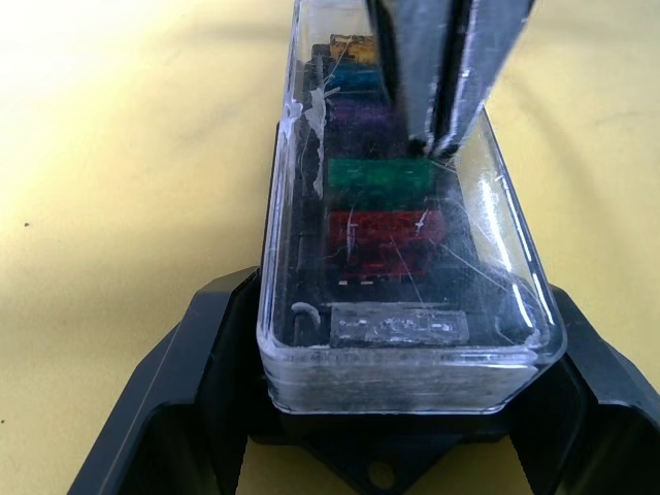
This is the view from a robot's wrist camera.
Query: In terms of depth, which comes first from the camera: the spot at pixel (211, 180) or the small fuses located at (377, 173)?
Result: the small fuses located at (377, 173)
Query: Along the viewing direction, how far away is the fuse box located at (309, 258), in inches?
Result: around 2.7 in
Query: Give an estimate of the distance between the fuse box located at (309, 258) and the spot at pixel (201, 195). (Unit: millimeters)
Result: around 68 mm
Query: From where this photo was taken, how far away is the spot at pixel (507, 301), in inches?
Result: around 2.5 in
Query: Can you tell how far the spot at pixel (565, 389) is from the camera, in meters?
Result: around 0.060 m
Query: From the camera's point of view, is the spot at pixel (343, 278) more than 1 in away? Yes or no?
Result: yes
